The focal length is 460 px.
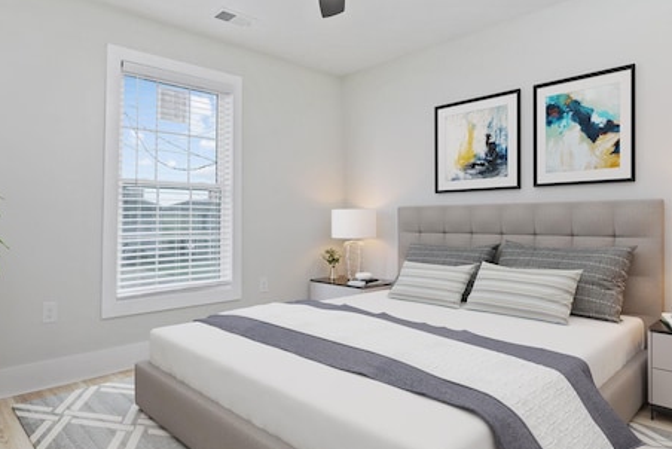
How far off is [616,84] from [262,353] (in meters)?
2.86

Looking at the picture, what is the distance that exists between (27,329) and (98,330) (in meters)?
0.45

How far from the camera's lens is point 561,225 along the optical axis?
10.6ft

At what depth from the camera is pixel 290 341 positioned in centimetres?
218

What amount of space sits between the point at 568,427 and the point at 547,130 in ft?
7.92

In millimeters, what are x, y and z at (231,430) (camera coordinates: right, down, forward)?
(-428, 840, 1816)

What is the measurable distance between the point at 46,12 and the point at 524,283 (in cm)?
359

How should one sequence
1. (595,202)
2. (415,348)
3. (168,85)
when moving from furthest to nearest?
1. (168,85)
2. (595,202)
3. (415,348)

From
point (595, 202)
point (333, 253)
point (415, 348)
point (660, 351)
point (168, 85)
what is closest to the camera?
point (415, 348)

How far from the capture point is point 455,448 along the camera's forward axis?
1.26 metres

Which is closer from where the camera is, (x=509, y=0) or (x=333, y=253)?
(x=509, y=0)

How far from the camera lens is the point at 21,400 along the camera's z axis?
2.81 m

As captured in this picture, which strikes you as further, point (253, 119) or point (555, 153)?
point (253, 119)

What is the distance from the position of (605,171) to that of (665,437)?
1.67 m

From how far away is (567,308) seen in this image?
2.61m

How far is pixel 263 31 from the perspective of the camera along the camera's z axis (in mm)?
3789

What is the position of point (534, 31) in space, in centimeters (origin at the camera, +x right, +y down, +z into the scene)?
(149, -144, 350)

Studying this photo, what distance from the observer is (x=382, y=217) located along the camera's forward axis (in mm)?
4545

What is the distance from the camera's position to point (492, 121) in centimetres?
371

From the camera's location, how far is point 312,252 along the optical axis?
4.67 meters

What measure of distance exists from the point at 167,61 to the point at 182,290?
184 cm

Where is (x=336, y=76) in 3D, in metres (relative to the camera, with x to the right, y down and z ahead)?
(0.00, -1.58, 4.96)
